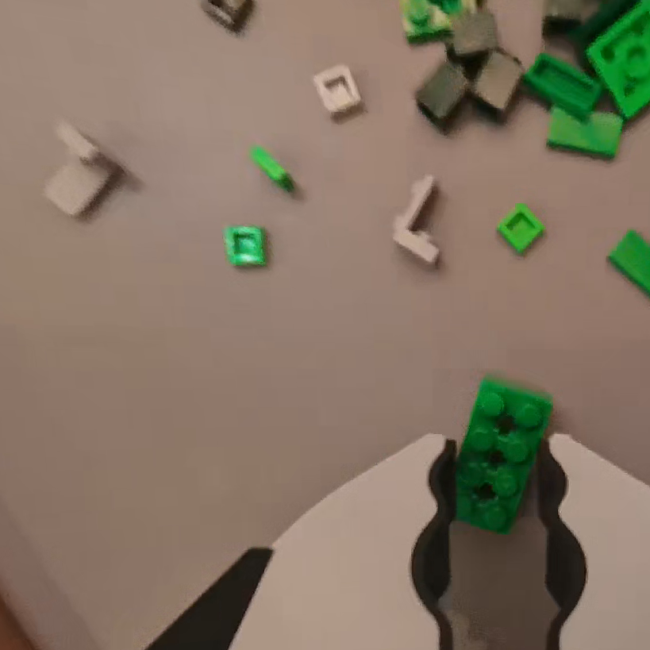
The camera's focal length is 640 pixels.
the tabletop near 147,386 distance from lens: 6.6 inches.
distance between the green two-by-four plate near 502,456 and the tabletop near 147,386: 3.4 inches.
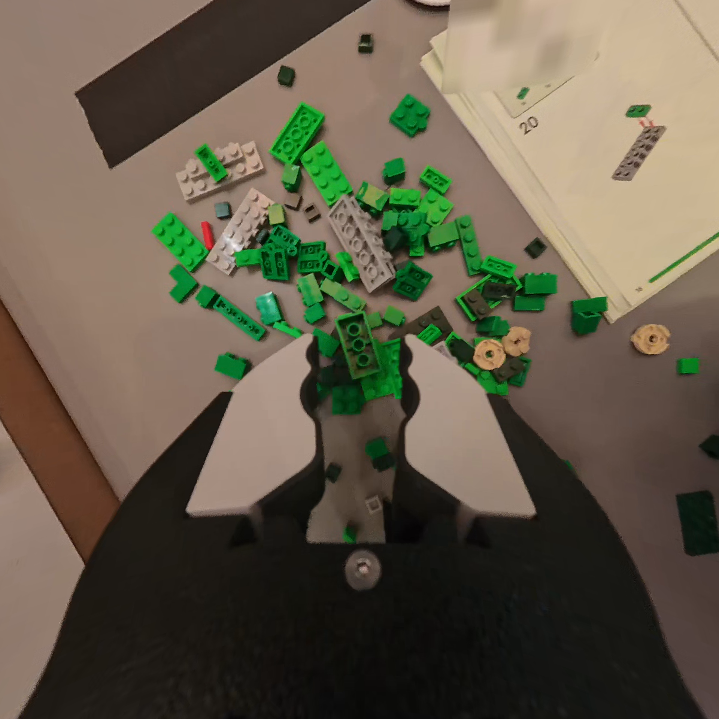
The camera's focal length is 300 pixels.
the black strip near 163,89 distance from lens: 6.8 inches.
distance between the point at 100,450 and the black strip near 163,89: 8.4 inches.
